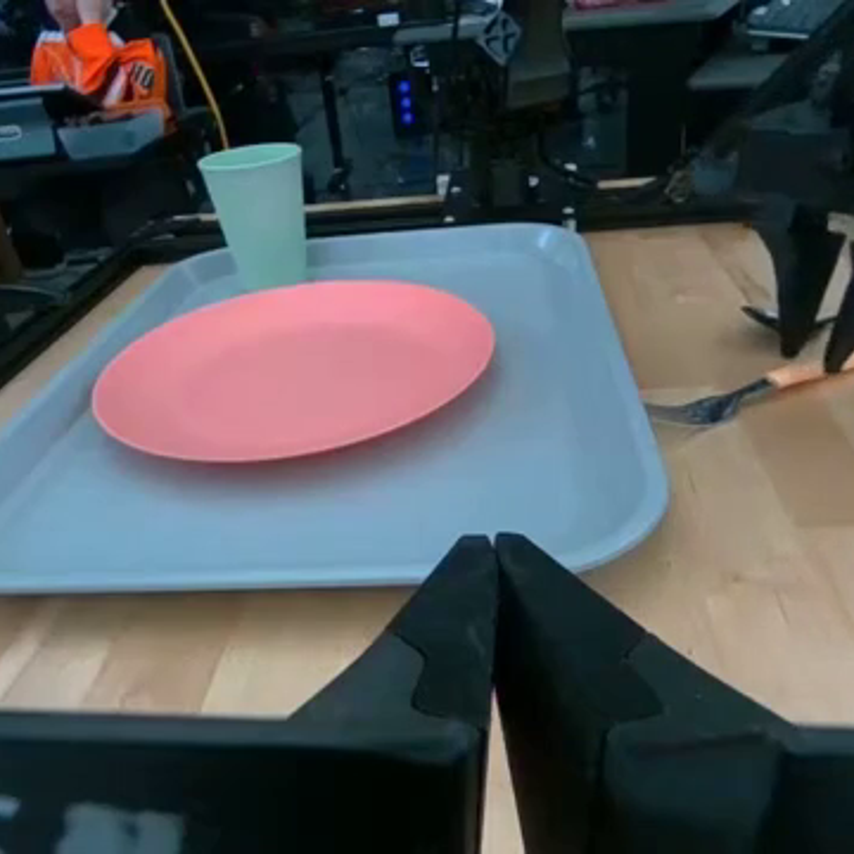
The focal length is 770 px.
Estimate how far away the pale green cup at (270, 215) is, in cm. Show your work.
Actual size ≈ 6.6 cm
Opposite edges: (218, 220), (301, 213)
Apparent size = √((301 − 218)² + (220 − 213)²) = 83 px
Depth = focal length × actual size ÷ apparent size = 770 × 6.6 ÷ 83 = 61.2 cm
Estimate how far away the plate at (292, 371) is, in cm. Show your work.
Actual size ≈ 24.1 cm
Opposite edges: (92, 405), (495, 338)
Apparent size = √((495 − 92)² + (405 − 338)²) = 409 px
Depth = focal length × actual size ÷ apparent size = 770 × 24.1 ÷ 409 = 45.4 cm
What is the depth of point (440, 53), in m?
0.648
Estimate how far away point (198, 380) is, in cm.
49.8
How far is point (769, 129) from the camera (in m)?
0.355
